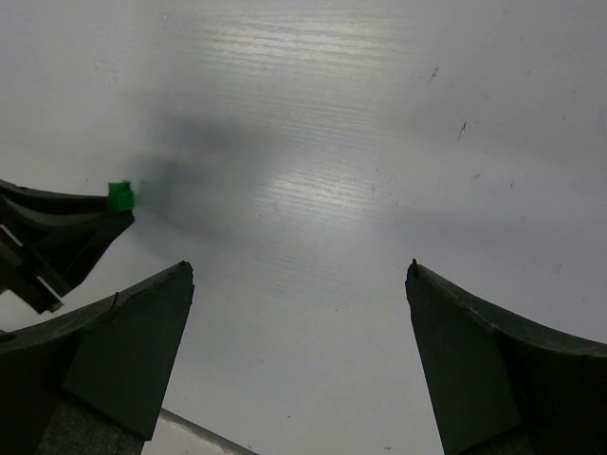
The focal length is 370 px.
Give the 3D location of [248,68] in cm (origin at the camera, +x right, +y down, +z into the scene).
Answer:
(-4.4, -10.9, 25.8)

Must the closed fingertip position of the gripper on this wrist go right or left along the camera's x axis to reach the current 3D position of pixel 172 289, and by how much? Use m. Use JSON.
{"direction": "left", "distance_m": 0.043}

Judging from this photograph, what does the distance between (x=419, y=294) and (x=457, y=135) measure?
129 millimetres

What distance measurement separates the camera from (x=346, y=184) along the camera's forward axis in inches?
10.20

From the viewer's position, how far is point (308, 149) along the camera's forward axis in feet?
0.857

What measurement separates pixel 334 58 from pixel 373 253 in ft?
0.440

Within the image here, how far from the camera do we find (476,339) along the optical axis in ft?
0.278

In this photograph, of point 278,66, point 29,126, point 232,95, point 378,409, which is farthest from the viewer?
point 29,126

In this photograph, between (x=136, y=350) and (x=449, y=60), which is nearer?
(x=136, y=350)

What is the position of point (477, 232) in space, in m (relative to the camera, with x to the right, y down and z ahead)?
(0.106, 0.005, 0.235)

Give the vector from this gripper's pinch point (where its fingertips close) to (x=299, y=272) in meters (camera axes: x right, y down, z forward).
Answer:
(-0.004, 0.020, 0.152)

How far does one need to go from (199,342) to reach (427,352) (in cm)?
31.2

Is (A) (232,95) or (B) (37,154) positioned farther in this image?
(B) (37,154)

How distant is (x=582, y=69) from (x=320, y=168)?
157 mm

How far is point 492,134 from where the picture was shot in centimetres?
21.3

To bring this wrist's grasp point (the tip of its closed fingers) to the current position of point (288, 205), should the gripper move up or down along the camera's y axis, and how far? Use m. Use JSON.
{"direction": "up", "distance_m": 0.034}

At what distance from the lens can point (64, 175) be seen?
37.5cm

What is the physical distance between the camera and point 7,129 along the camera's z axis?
387 millimetres

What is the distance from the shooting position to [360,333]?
0.979 ft

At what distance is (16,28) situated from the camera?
33.1 cm

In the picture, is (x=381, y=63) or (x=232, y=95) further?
(x=232, y=95)

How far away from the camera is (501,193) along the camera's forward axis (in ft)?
0.729

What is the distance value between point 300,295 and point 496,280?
5.84 inches

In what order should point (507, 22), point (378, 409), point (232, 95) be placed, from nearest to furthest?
point (507, 22), point (232, 95), point (378, 409)

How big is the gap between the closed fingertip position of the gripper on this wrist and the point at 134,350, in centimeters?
6.6

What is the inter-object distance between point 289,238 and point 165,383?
0.581 feet

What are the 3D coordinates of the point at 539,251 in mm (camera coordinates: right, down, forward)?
(139, 16, 225)
